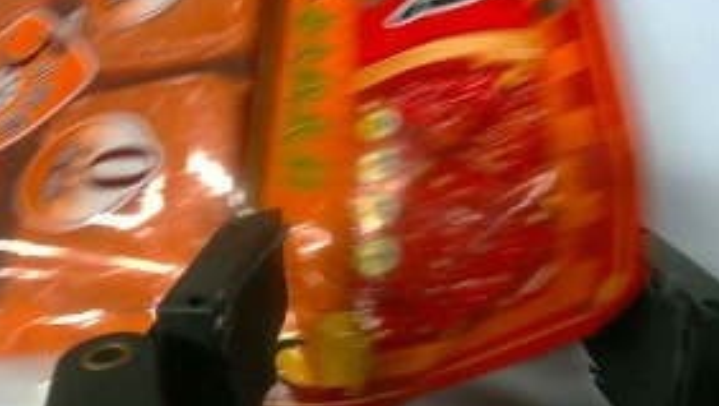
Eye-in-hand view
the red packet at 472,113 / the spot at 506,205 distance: 2.5 cm
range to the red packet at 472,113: 13.2 cm
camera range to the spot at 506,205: 12.0 cm
